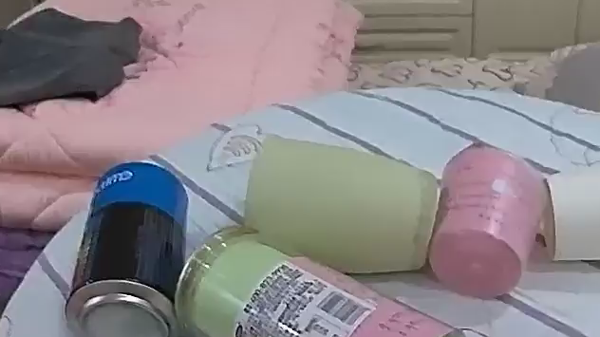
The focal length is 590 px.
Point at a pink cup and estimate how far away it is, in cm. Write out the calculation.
Position in the image: (491, 191)
Edges: (466, 294), (504, 152)
Size in the image = √((504 - 466)² + (294 - 152)²) = 147 px
Actual size ≈ 8.6 cm
Distance from the camera = focal length × actual size / size in the image = 590 × 8.6 / 147 = 34.5 cm
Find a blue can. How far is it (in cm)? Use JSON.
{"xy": [121, 311], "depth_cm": 28.1}
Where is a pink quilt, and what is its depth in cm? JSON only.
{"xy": [238, 46], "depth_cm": 115.8}
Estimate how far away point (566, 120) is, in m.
0.50
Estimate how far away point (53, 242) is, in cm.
39.6
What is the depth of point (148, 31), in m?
1.22
